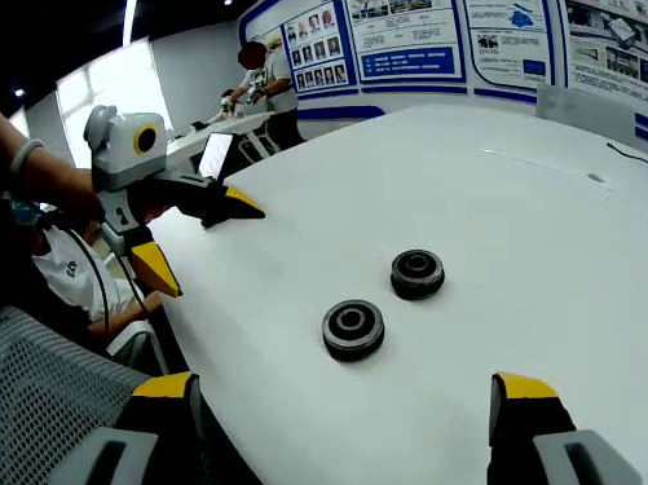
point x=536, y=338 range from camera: 0.143 m
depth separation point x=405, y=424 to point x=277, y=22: 2.662 m
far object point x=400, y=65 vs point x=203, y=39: Point x=203, y=39
